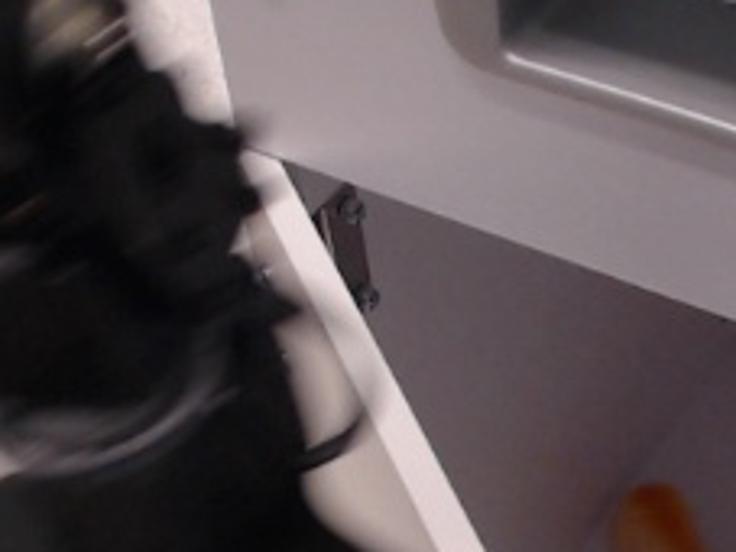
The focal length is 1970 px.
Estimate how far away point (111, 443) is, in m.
0.313
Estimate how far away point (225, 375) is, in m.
0.339
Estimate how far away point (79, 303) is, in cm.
29.8
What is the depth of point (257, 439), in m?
0.354
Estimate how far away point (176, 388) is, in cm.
32.0
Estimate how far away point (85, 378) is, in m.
0.310
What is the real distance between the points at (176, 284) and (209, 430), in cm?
4.0
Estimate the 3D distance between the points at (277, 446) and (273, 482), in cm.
0.7
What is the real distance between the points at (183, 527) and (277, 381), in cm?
3.7
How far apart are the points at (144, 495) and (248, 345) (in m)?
0.034
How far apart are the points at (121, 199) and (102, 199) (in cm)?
0.3
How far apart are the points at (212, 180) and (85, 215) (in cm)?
2.4
